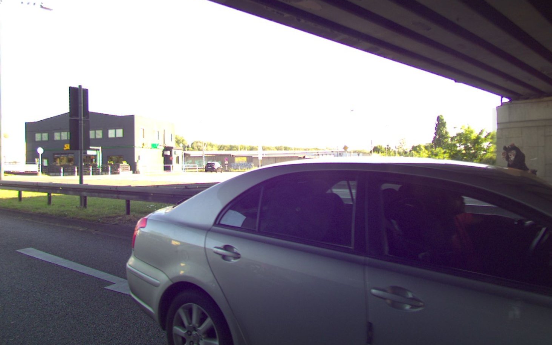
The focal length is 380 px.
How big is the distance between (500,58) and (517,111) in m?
9.46

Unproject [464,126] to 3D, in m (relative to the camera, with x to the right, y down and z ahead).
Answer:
(25.06, -6.08, 51.75)

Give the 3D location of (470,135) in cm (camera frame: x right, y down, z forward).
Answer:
(2509, -471, 5016)

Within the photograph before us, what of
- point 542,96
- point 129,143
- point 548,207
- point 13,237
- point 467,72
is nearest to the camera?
point 548,207

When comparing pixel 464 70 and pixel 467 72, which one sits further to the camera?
pixel 464 70

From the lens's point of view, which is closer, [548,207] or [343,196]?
[548,207]

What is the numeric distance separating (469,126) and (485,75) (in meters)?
36.8

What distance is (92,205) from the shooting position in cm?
1164

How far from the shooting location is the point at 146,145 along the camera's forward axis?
4892 cm

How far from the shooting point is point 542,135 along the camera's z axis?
21.0 metres

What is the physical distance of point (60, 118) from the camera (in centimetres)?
4929

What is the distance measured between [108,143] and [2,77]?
3024cm

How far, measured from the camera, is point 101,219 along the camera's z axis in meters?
8.49

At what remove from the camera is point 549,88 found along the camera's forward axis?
19.7 m

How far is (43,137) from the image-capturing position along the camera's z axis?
50.1 meters

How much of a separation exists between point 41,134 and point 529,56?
182ft

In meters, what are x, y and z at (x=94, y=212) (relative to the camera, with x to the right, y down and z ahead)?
(-4.72, 1.00, 9.53)

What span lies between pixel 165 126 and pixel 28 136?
62.0 ft

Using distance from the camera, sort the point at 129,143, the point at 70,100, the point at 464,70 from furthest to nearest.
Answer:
the point at 129,143, the point at 464,70, the point at 70,100

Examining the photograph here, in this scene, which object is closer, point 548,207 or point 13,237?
point 548,207

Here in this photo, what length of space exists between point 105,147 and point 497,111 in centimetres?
4305

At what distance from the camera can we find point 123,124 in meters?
46.9

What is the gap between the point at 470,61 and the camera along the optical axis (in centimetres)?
1532
